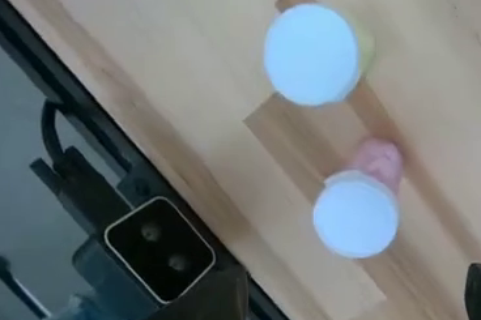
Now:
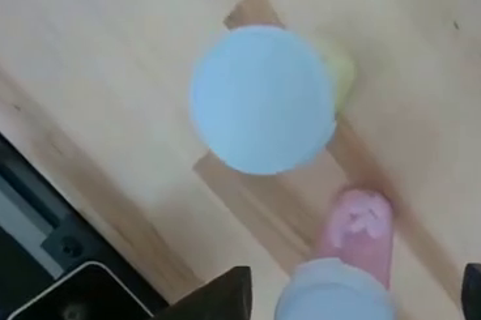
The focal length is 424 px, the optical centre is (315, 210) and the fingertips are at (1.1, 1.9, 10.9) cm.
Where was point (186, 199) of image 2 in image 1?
[236, 147]
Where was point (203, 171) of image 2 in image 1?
[251, 124]
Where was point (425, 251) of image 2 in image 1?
[428, 193]
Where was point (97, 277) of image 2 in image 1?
[164, 209]
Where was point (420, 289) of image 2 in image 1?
[423, 225]
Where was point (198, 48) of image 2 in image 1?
[253, 27]
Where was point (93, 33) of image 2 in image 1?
[172, 15]
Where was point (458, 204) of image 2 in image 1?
[454, 153]
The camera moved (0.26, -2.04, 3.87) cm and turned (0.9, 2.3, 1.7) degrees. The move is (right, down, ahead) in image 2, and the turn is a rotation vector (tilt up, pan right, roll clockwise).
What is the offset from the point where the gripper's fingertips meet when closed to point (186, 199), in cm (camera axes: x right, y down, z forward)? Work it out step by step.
Match in image 1: (236, 147)
Lens distortion: small
With the camera's turn undone = (236, 147) rotated by (-0.9, -2.3, -1.7) degrees = (217, 156)
Shift in y = 156 - 199 = -43 px
Pixels from centre = 156 - 210 = -54 px
Depth = (focal length * move down - pixels from centre * move ahead) / shift = (424 * (-2.04) - (-54) * 3.87) / (-43) = (-864.96 - (-208.98)) / (-43) = -655.98 / (-43) = 15.3 cm
Right of the camera = (x - centre x) * depth / focal length = (186 - 315) * 15.3 / 424 = -4.7 cm
Down from the camera = (y - centre y) * depth / focal length = (199 - 210) * 15.3 / 424 = -0.4 cm
Offset = (right, down, depth) - fingertips = (-4.7, -0.4, 15.3) - (1.1, 1.9, 10.9) = (-5.8, -2.3, 4.4) cm
If I closed now, would that point be between the fingertips? no
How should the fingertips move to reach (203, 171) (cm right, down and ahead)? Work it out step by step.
Match in image 1: (251, 124)
Lens distortion: small
With the camera's turn undone = (251, 124) rotated by (-0.9, -2.3, -1.7) degrees = (231, 133)
Shift in y = 133 - 171 = -38 px
Pixels from centre = 133 - 210 = -77 px
Depth = (focal length * move down - pixels from centre * move ahead) / shift = (424 * (-2.04) - (-77) * 3.87) / (-38) = (-864.96 - (-297.99)) / (-38) = -566.97 / (-38) = 14.9 cm
Right of the camera = (x - centre x) * depth / focal length = (203 - 315) * 14.9 / 424 = -3.9 cm
Down from the camera = (y - centre y) * depth / focal length = (171 - 210) * 14.9 / 424 = -1.4 cm
Offset = (right, down, depth) - fingertips = (-3.9, -1.4, 14.9) - (1.1, 1.9, 10.9) = (-5.0, -3.3, 4.0) cm
If I closed now, would that point be between the fingertips? no
